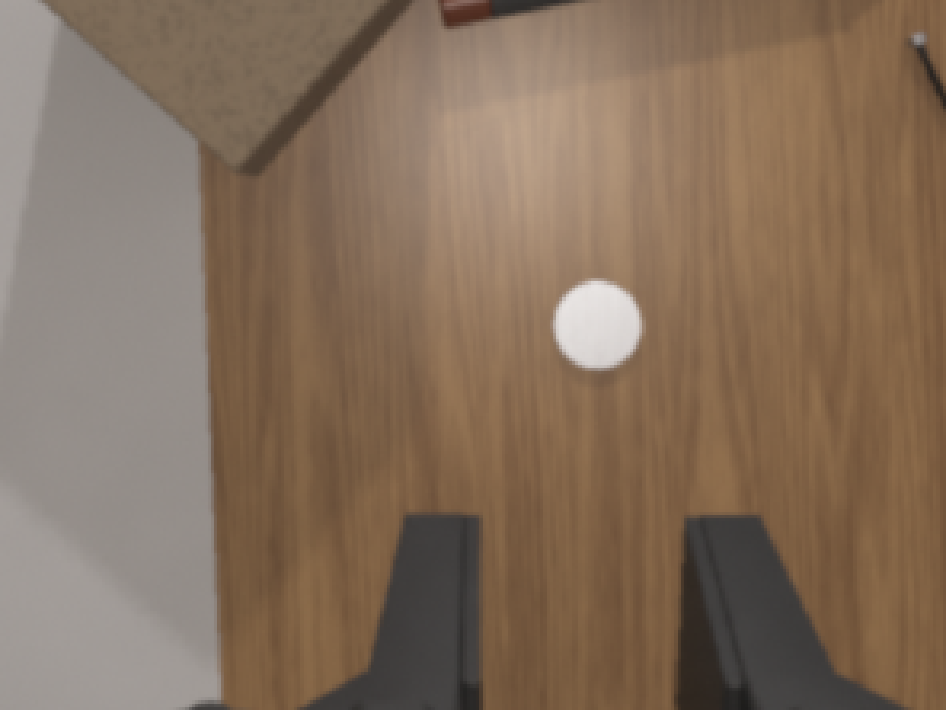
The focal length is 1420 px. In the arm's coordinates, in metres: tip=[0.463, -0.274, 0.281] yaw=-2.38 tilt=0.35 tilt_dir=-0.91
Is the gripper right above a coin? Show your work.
Coin: pixel (596, 324)
Going straight down, the gripper lands at: (491, 363)
Offset right in the image ≈ 0.028 m
Offset up in the image ≈ 0.011 m
Image right, in the arm's axes = (cos(yaw), sin(yaw)) = (cos(-2.38), sin(-2.38)) = (-0.724, -0.690)
Image up, in the arm's axes = (-sin(yaw), cos(yaw)) = (0.690, -0.724)
Move = offset right · image right + offset up · image up = 0.028 · (-0.724, -0.690) + 0.011 · (0.690, -0.724) = (-0.013, -0.027) m
New position = tip + move = (0.463, -0.274) + (-0.013, -0.027) = (0.450, -0.301) m
Distance to move = √((-0.013)² + (-0.027)²) = 0.030 m
Lined up (within 0.02 m)? 0.030 ≥ 0.02, so no
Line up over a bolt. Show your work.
Bolt: pixel (934, 78)
Going straight down, the gripper lands at: (491, 363)
Offset right in the image ≈ 0.117 m
Offset up in the image ≈ 0.075 m
Image right, in the arm's axes = (cos(yaw), sin(yaw)) = (cos(-2.38), sin(-2.38)) = (-0.724, -0.690)
Image up, in the arm's axes = (-sin(yaw), cos(yaw)) = (0.690, -0.724)
Move = offset right · image right + offset up · image up = 0.117 · (-0.724, -0.690) + 0.075 · (0.690, -0.724) = (-0.033, -0.135) m
New position = tip + move = (0.463, -0.274) + (-0.033, -0.135) = (0.430, -0.409) m
Distance to move = √((-0.033)² + (-0.135)²) = 0.139 m
Already lined up (within 0.02 m)? 0.139 ≥ 0.02, so no
